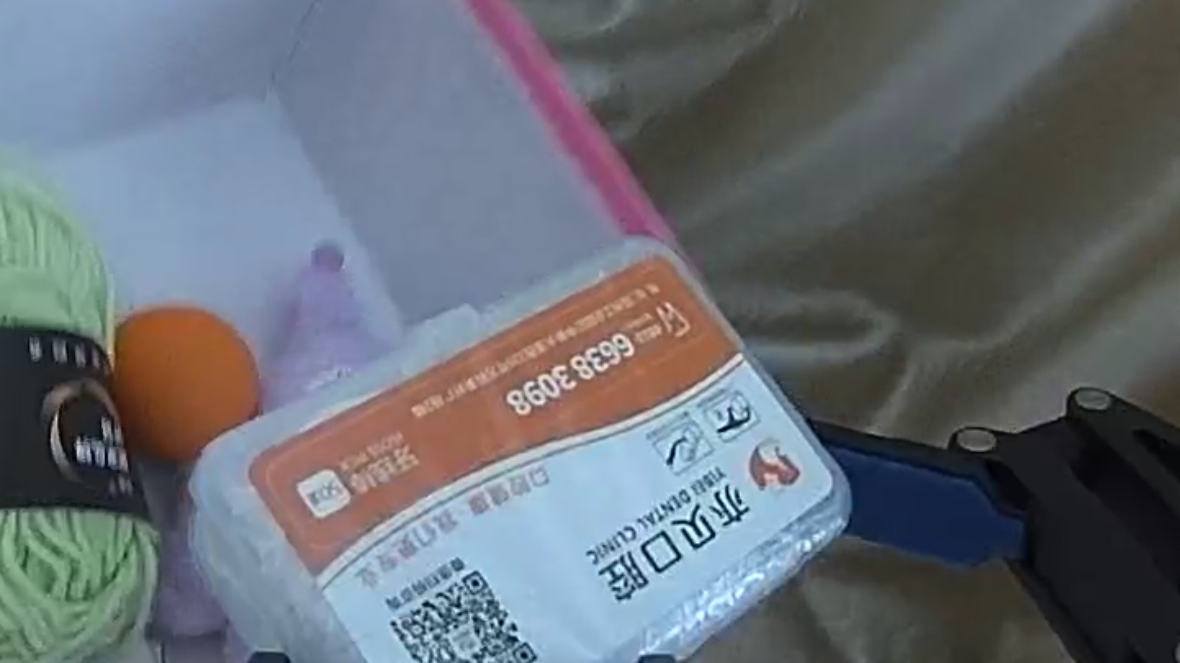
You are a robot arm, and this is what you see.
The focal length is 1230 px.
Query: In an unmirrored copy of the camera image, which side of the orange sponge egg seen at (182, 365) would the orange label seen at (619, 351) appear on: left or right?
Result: Right
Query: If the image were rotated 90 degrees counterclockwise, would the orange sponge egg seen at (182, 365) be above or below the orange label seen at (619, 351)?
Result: Below
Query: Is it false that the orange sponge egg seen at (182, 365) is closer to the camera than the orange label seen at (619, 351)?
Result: Yes
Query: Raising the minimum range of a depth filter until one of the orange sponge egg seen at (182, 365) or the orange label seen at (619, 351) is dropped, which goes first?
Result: The orange label
